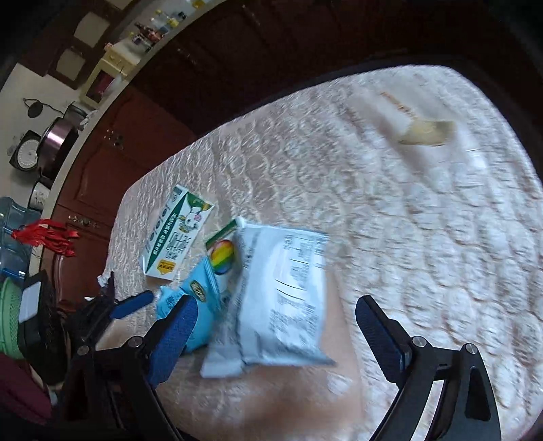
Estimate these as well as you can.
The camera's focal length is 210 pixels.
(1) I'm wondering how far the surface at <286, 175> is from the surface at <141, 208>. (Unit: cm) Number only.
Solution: 33.3
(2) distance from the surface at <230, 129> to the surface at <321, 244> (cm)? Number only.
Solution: 24.4
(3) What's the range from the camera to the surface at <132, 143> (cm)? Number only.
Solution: 80.5
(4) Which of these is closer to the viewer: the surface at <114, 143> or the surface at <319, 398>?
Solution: surface at <319, 398>
